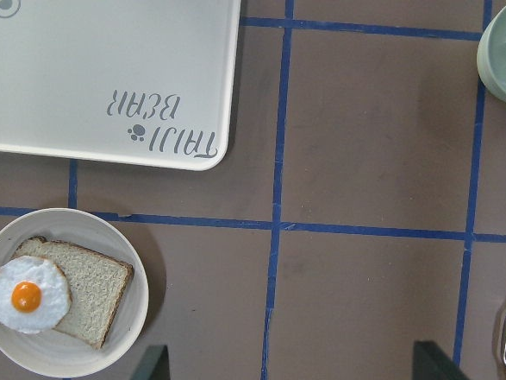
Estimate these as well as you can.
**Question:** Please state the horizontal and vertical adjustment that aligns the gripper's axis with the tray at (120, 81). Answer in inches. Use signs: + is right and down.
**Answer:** (-6.9, -7.0)

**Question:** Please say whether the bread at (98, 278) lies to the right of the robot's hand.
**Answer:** No.

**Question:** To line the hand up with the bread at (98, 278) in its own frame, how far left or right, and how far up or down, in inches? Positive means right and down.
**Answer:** (-7.9, 2.1)

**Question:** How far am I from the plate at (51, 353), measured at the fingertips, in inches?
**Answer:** 17.0

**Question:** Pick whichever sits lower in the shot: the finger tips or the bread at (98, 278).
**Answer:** The finger tips.

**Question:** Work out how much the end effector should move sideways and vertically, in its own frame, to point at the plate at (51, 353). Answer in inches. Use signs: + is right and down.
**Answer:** (-10.4, 5.8)

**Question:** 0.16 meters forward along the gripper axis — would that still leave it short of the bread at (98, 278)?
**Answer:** Yes.

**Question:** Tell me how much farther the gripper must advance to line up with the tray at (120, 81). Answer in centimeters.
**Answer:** 32.7

